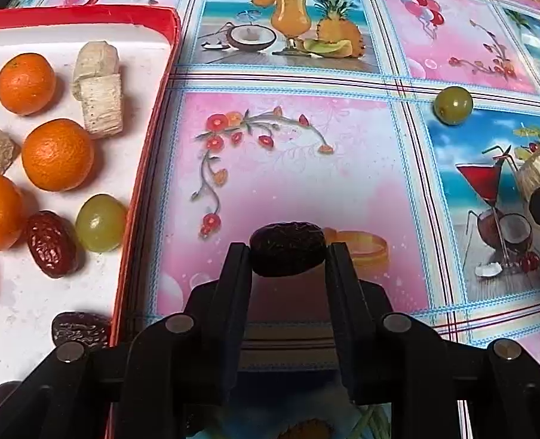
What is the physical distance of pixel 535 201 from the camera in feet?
0.409

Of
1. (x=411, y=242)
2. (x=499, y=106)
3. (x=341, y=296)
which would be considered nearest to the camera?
(x=341, y=296)

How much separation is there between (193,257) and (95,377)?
94 millimetres

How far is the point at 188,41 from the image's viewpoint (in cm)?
22.0

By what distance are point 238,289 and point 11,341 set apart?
4.71 inches

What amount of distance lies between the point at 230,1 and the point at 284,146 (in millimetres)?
138

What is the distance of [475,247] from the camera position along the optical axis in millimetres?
173

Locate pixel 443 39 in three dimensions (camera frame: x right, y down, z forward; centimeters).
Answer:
(13.7, -13.7, 24.1)

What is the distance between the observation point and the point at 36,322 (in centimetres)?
13.7

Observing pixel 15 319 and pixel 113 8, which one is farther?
pixel 113 8

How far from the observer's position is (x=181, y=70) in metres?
0.208

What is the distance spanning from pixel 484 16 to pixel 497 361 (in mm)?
334

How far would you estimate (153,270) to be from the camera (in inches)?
6.28

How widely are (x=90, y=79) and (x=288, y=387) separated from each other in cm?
17.0

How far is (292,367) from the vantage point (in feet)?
0.481

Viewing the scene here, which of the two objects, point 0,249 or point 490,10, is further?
point 490,10

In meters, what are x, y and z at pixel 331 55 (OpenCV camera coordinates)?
(0.040, -0.107, 0.222)

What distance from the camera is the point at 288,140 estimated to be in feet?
0.629

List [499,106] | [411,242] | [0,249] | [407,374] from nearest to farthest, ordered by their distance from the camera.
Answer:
[407,374] → [0,249] → [411,242] → [499,106]

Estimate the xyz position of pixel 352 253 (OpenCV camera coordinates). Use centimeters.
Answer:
(3.8, 1.7, 16.9)

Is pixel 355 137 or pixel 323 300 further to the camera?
pixel 355 137

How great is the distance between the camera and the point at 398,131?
200 millimetres

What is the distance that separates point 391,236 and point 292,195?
53 millimetres
